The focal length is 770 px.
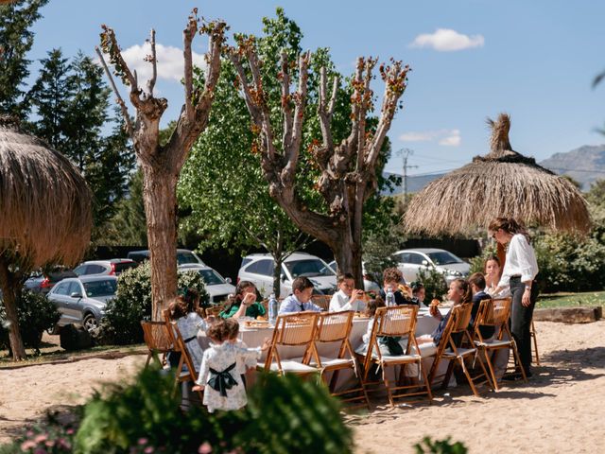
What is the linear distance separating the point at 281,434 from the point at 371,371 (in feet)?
18.6

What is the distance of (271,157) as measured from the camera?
470 inches

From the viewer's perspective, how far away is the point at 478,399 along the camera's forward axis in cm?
820

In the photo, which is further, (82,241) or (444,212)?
(444,212)

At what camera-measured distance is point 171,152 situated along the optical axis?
10562 millimetres

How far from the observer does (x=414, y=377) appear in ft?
28.1

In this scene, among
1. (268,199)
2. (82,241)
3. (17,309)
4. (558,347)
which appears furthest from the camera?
(268,199)

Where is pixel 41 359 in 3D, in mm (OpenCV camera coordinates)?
(-4269, 2169, 12656)

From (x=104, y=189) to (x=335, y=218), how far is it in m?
12.6

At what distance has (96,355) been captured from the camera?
37.8 feet

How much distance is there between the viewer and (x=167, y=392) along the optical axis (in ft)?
11.4

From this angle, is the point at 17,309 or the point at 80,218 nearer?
the point at 80,218

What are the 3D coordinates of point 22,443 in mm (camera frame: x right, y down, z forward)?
(-1324, 1020, 3660)

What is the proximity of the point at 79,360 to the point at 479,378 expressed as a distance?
5.58 meters

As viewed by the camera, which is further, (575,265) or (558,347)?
(575,265)

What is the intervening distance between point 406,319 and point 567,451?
7.75 ft

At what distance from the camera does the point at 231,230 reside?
21078mm

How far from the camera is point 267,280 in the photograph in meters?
20.7

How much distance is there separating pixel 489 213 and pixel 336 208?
2.77m

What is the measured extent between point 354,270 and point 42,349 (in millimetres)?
7501

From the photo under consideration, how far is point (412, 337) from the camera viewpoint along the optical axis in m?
8.13

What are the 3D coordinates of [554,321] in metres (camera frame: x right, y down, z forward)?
(4.68, 1.75, 14.38)

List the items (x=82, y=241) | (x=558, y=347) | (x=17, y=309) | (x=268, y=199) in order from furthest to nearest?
(x=268, y=199)
(x=17, y=309)
(x=558, y=347)
(x=82, y=241)
